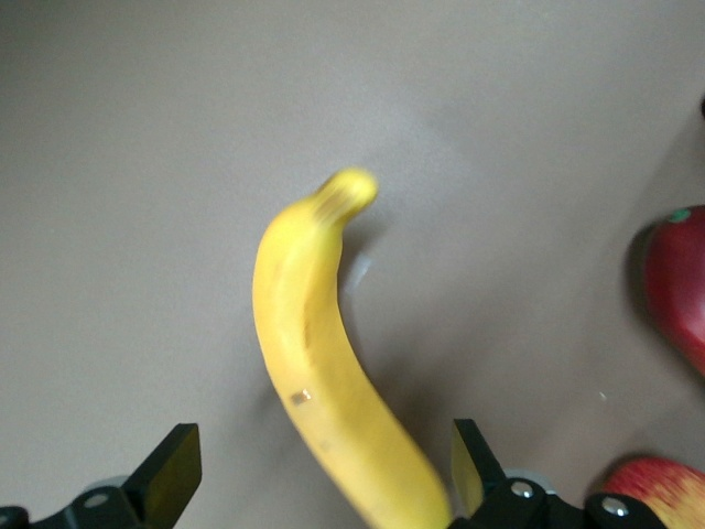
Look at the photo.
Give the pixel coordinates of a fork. Not in view
